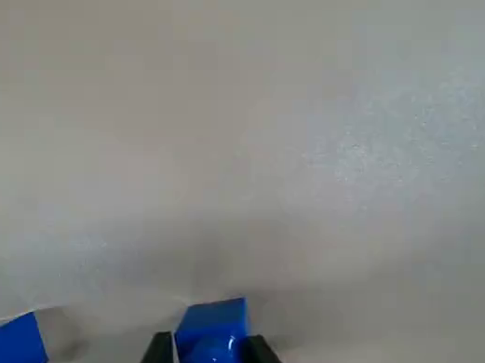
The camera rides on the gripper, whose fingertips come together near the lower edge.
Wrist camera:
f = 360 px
- Report the held blue block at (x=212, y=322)'s offset above or below the gripper's aim line in the gripper's frame. Report lengths in m. Leave out the unit. Count up as positive.
= 0.009
